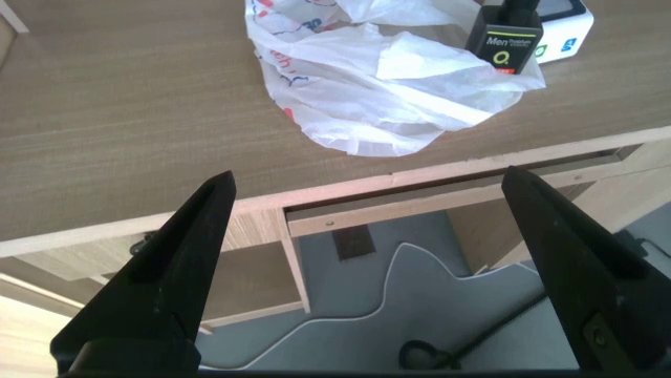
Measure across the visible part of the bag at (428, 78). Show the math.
Actual span: about 31.1 cm
Edges: (264, 78), (542, 78)
Apparent span = 542 - 264 = 278 px
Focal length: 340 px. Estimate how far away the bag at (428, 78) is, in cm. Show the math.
Distance = focal length * actual span / apparent span = 340 * 31.1 / 278 = 38.0 cm
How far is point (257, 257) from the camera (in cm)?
89.8
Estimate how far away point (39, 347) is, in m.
0.562
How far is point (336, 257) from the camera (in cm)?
107.2
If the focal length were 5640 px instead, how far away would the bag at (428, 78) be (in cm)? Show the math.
Distance = focal length * actual span / apparent span = 5640 * 31.1 / 278 = 630.9 cm
